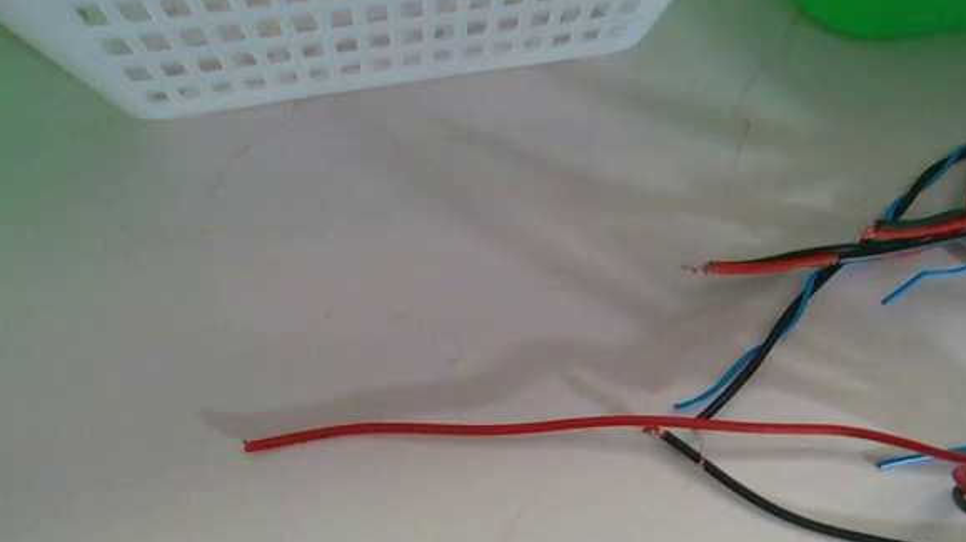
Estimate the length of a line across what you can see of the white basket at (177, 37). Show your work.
Actual size ≈ 19.0 cm
Edges: (25, 38), (638, 38)
Size in the image = 638 - 25 = 613 px
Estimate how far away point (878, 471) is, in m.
0.199
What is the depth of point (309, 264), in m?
0.214
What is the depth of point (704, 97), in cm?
24.8
